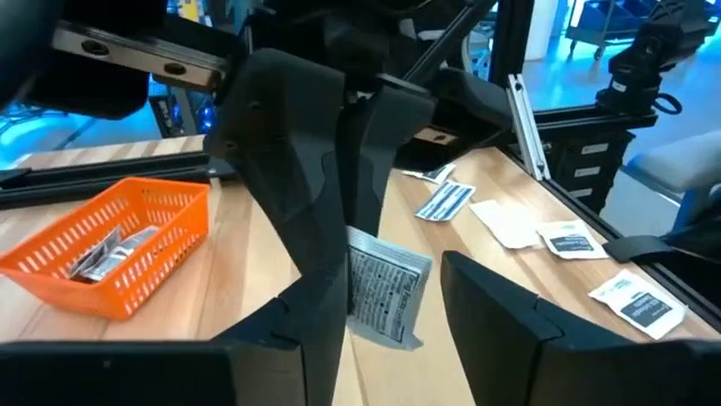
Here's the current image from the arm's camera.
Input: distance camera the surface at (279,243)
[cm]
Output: Approximately 40.4 cm
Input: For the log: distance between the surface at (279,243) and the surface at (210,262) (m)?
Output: Approximately 0.074 m
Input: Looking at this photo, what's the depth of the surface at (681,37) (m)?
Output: Approximately 0.498 m
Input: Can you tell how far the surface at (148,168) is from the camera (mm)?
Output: Approximately 553 mm
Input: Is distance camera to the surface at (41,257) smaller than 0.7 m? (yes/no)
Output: Yes
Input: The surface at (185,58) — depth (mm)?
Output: Approximately 116 mm
